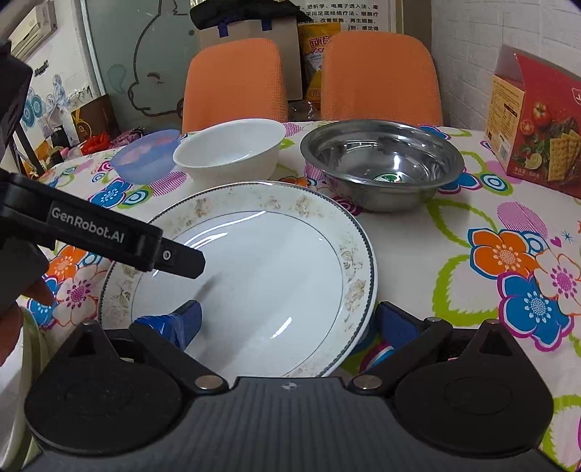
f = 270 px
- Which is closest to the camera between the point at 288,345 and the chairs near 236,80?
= point at 288,345
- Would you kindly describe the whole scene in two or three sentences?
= A black gripper reaches over a table covered with a colourful floral cloth, where a pale plate with a speckled rim sits in front of several bowls. A red and yellow box with food pictured on it stands at the right edge. Behind the table there are two chairs, some boxes or packages and a pale brick wall.
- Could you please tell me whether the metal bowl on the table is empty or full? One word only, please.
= Empty
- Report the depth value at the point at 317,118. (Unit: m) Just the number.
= 0.977
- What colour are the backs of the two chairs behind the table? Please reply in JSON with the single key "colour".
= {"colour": "orange"}
